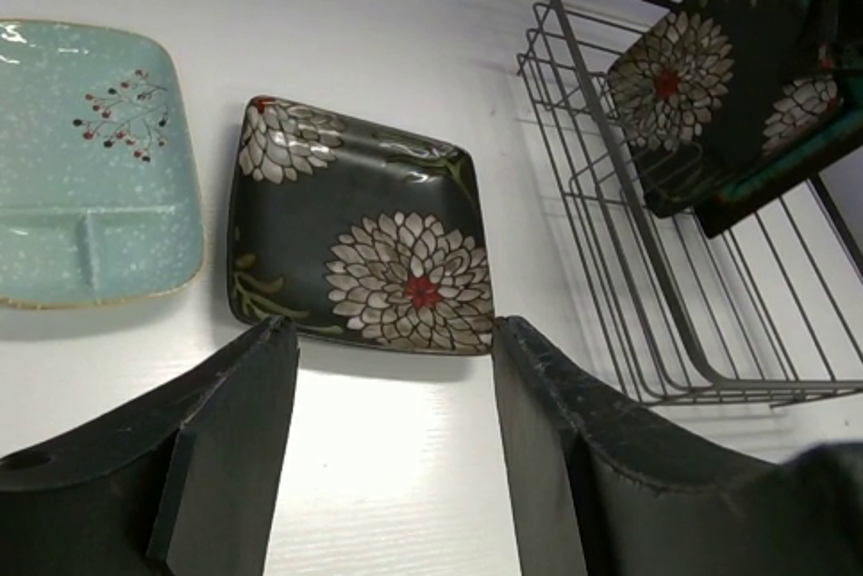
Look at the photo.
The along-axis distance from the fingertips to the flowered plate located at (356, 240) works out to 236 mm.
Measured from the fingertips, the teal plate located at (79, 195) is 346 mm away.
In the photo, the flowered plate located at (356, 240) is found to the left of the gripper.
